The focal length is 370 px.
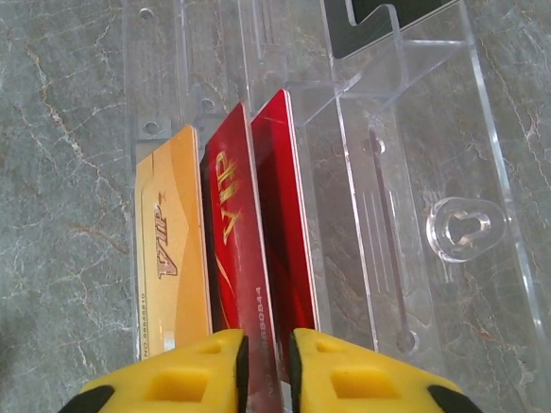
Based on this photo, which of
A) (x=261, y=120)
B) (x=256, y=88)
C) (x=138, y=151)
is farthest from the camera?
(x=256, y=88)

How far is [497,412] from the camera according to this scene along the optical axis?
18.6 cm

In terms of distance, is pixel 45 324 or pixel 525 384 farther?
pixel 525 384

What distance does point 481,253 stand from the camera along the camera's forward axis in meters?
0.204

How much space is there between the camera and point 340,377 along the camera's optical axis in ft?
0.226

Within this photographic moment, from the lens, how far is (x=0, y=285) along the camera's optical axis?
0.146 m

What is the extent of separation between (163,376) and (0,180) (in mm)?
136

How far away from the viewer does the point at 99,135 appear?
168 millimetres

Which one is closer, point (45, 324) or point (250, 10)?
point (45, 324)

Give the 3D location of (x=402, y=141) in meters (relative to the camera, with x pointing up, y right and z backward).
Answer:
(0.036, 0.071, -0.208)

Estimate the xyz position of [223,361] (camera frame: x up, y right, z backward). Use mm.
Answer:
(-30, -10, -72)

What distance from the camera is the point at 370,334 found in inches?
7.04

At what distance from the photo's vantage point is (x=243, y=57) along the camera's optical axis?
0.637 feet

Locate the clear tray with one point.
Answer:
(417, 173)

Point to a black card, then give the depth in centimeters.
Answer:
[398,3], 10.8 centimeters

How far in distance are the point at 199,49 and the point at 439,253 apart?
0.165 meters

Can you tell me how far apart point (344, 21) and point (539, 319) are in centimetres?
19.3

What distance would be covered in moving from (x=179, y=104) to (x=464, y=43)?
0.605ft

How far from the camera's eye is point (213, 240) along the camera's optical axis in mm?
117
